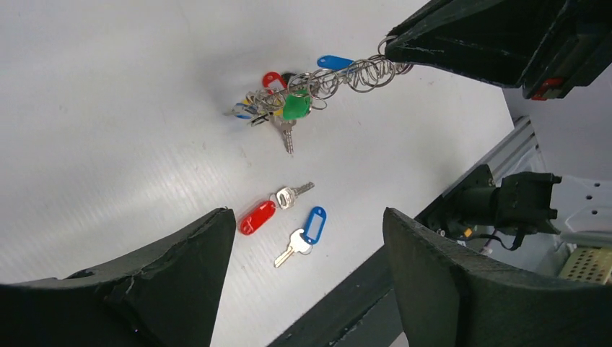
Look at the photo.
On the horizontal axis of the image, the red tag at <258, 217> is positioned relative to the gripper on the left.
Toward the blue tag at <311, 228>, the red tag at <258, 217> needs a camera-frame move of 2.2 in right, 0.7 in down and 1.3 in forward.
